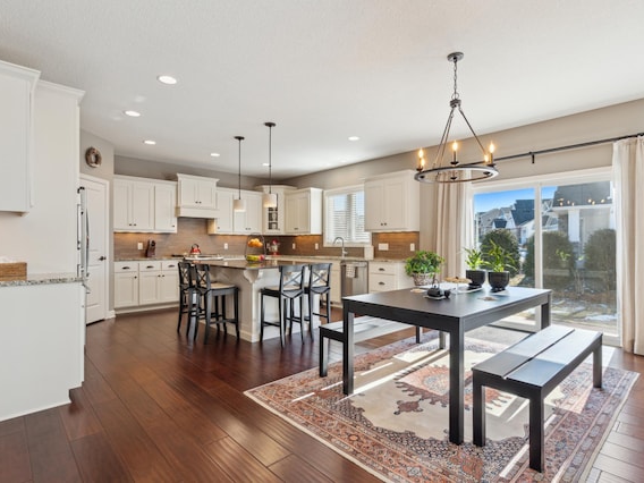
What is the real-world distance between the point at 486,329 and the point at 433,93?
313 centimetres

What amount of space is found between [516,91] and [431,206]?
2.34 meters

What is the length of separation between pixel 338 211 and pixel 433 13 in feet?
16.8

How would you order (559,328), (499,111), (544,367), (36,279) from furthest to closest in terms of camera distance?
1. (499,111)
2. (559,328)
3. (36,279)
4. (544,367)

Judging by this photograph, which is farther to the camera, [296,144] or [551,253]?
[296,144]

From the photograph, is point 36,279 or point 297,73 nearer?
point 36,279

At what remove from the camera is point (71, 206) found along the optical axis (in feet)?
10.9

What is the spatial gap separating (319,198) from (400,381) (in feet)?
16.7

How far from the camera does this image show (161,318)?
5707 millimetres

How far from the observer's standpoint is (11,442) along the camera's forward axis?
7.09ft

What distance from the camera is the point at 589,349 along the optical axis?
2624 mm

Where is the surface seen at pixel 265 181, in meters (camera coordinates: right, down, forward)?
(-1.35, -1.43, 8.76)

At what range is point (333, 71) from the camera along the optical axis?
130 inches

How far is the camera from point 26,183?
2705 mm

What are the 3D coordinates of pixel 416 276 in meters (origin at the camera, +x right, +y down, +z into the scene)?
(0.82, 0.30, 3.17)

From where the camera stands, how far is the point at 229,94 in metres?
3.82

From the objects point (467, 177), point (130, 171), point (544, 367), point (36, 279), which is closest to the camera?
point (544, 367)

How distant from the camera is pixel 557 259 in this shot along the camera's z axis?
469 centimetres

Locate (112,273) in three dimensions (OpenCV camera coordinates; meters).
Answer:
(-3.30, 0.51, 5.74)

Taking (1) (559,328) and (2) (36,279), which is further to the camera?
(1) (559,328)

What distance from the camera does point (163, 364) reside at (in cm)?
352

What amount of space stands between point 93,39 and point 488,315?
3517mm

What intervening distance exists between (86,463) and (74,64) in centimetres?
309
